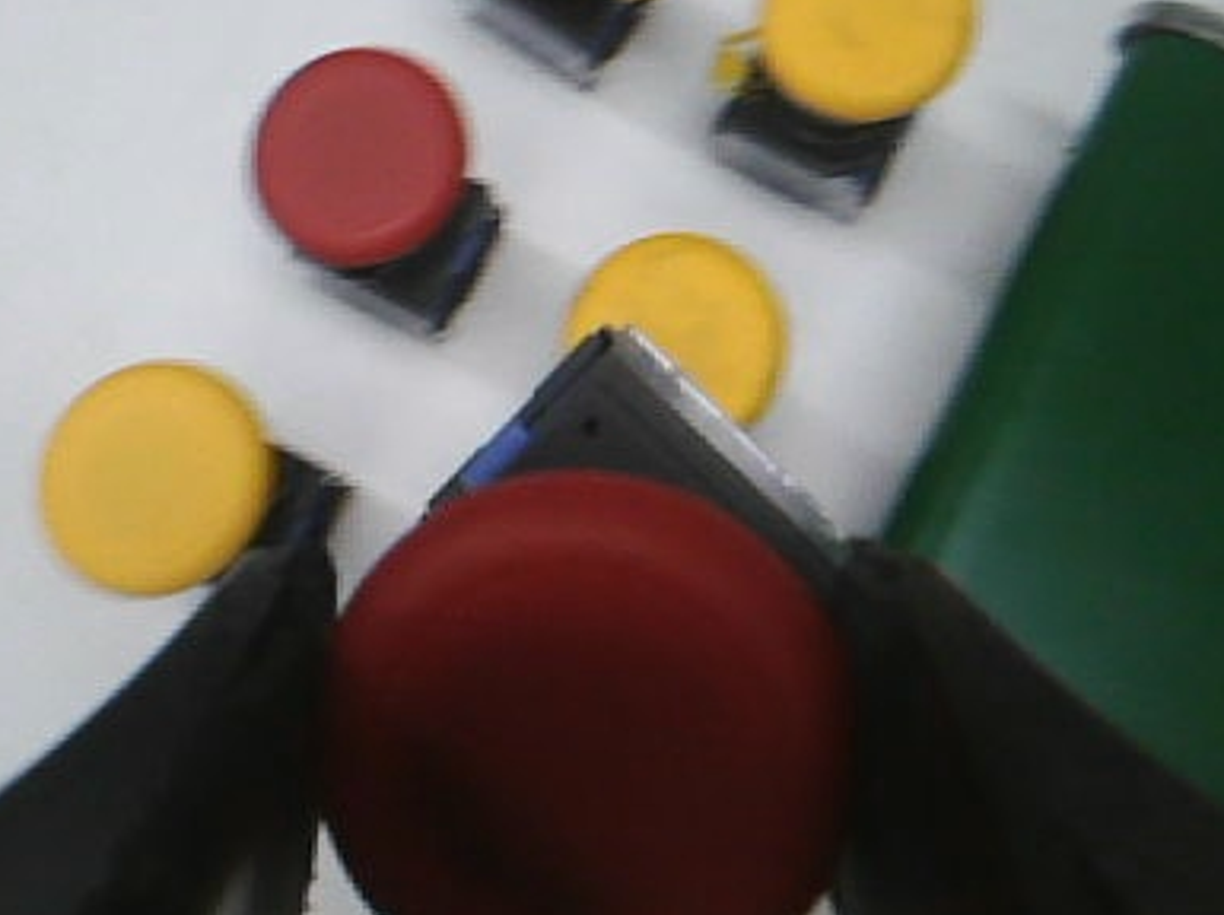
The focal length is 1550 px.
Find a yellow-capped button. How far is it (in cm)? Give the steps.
Location: (157, 468)
Endpoints: (42, 478), (275, 478)
Apparent size = 275 - 42 = 233 px
Real size: about 3.8 cm
Distance = focal length * real size / apparent size = 1550 * 3.8 / 233 = 25.3 cm
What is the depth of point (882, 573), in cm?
11.9
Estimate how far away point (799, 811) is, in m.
0.113
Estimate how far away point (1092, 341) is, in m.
0.263
